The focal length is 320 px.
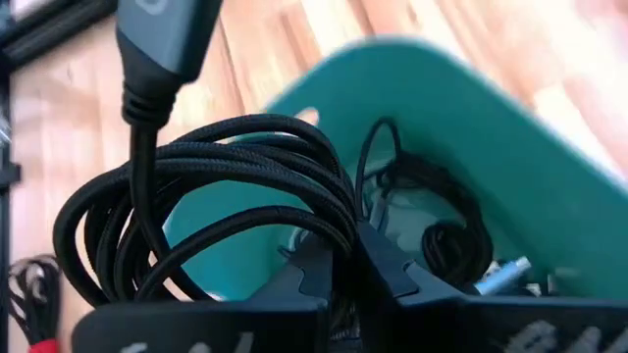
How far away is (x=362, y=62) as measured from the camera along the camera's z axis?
179 mm

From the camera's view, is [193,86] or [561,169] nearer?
[561,169]

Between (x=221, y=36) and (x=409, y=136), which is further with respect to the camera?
(x=221, y=36)

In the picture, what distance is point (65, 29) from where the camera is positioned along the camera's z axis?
42.9 centimetres

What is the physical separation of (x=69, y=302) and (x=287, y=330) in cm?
40.7

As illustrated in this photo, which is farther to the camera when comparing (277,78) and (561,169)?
(277,78)

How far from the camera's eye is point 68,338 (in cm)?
32.1

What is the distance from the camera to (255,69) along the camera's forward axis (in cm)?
33.8

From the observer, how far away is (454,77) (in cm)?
16.1

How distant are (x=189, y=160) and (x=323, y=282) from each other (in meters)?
0.048

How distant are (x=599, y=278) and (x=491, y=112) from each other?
0.355ft

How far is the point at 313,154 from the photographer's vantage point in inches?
3.82

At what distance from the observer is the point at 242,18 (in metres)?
0.360

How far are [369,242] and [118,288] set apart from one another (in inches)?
2.95

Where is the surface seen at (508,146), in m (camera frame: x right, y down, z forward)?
(0.102, -0.016, 0.163)

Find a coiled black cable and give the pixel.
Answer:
[217, 196]

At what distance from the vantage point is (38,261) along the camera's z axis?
0.348 meters

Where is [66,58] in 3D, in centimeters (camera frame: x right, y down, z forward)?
(-33.9, -16.6, 43.4)
